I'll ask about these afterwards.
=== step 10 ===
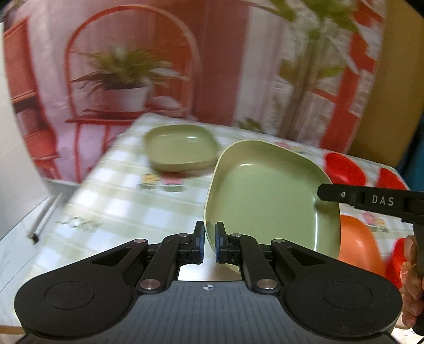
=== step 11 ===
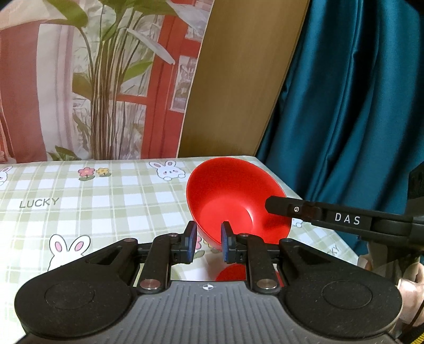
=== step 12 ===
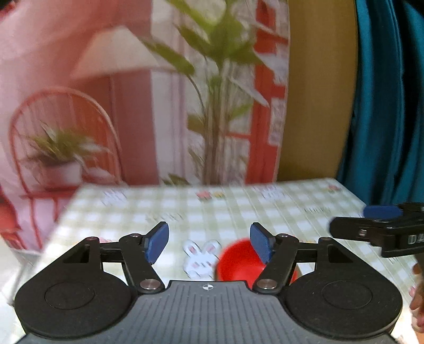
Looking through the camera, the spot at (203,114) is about 19.8 in away.
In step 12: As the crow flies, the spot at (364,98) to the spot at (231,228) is 24.0 in.
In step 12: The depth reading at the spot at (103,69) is 15.1 in.
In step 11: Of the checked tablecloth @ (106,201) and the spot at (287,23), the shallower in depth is the checked tablecloth @ (106,201).
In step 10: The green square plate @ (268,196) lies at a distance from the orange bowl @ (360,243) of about 7.9 in.
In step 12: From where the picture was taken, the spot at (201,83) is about 18.1 in away.
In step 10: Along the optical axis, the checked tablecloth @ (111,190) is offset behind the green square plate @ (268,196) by 3.2 in.
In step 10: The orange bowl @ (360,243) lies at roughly 9.0 in from the camera.
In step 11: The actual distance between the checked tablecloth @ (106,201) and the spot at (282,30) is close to 24.4 in.
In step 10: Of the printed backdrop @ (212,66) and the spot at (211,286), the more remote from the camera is the printed backdrop @ (212,66).
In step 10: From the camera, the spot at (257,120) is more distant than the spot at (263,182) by 12.2 in.
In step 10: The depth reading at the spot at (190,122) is 20.0 in.
